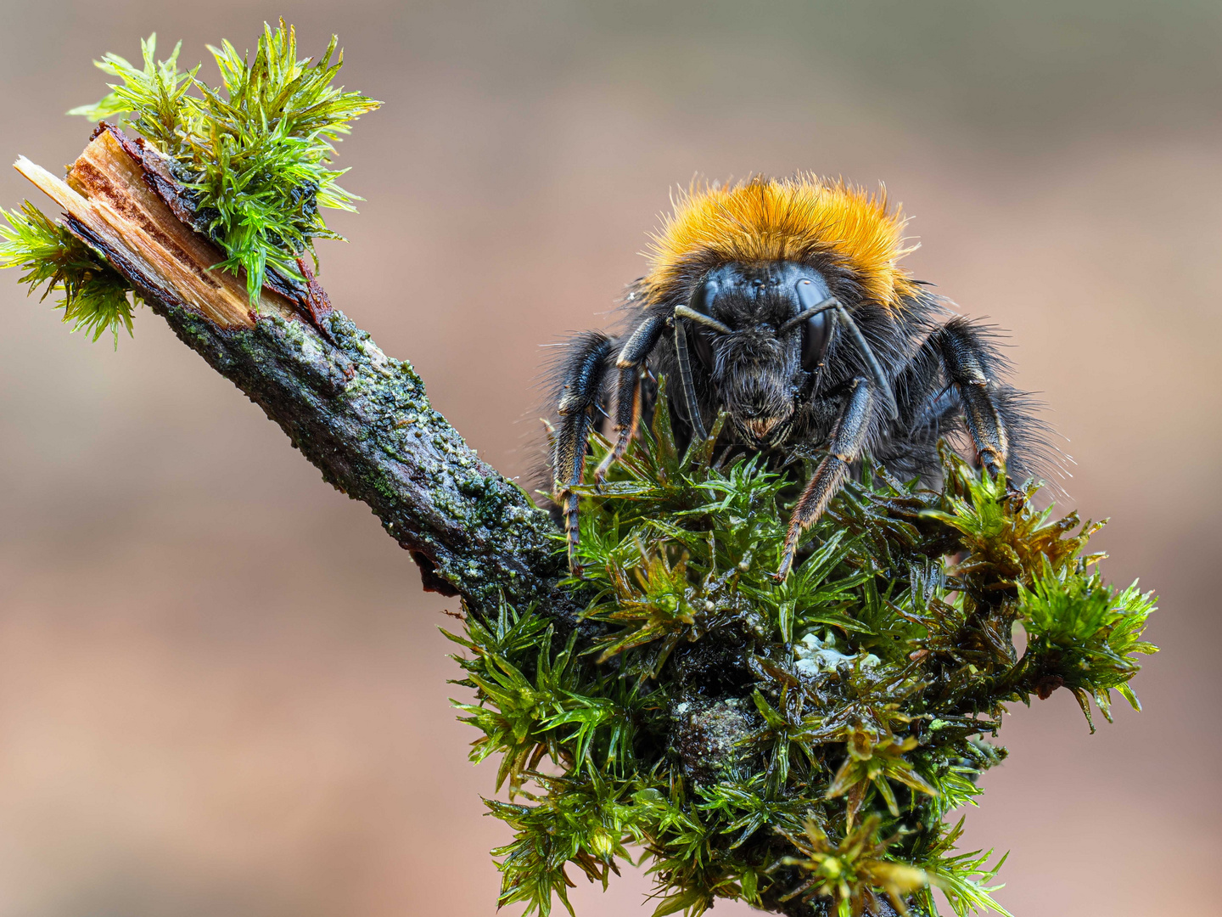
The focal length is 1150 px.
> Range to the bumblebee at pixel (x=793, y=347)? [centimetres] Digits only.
4.0
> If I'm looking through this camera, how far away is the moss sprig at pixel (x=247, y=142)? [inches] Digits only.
1.3
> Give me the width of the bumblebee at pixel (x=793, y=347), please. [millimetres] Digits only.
15
